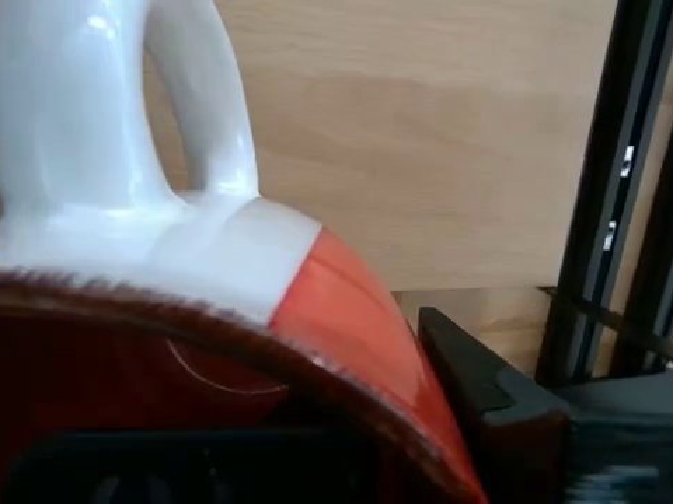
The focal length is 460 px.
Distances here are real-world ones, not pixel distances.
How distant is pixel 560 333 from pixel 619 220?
67 mm

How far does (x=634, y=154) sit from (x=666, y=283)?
80mm

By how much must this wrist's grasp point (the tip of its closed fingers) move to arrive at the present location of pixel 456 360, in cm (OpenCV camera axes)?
(0.6, 0.0, -3.2)

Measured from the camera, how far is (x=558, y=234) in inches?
6.86

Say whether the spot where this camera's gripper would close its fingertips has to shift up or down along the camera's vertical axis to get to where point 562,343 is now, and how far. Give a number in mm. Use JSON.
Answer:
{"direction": "down", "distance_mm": 30}

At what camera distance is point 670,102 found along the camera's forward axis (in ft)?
0.72

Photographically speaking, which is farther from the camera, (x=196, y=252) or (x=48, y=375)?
(x=48, y=375)

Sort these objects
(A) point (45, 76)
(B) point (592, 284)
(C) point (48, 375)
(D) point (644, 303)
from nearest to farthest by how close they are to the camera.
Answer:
(A) point (45, 76), (C) point (48, 375), (B) point (592, 284), (D) point (644, 303)

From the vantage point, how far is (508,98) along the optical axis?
0.494ft

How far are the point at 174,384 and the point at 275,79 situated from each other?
87 mm

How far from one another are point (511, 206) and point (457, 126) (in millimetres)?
38

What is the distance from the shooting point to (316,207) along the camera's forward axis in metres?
0.14

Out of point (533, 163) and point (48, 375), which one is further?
point (533, 163)

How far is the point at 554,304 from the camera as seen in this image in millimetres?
240

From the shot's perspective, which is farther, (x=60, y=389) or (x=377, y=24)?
(x=377, y=24)

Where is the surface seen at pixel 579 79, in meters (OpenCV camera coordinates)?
(0.086, -0.061, 0.156)

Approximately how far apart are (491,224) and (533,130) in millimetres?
36

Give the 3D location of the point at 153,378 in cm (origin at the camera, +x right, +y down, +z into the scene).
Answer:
(-4.4, 3.0, 11.0)

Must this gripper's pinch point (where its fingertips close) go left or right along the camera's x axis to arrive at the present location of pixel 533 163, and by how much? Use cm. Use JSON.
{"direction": "right", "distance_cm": 5.7}

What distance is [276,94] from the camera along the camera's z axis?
0.13 meters

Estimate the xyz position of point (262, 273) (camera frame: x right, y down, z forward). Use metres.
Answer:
(-0.010, 0.003, 0.062)

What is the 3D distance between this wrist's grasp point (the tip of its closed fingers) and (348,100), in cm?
7.2

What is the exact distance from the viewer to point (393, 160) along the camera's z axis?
5.79 inches

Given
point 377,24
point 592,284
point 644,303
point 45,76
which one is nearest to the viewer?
point 45,76

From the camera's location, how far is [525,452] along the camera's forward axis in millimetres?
45

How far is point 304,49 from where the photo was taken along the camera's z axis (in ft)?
0.43

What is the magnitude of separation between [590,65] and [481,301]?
119mm
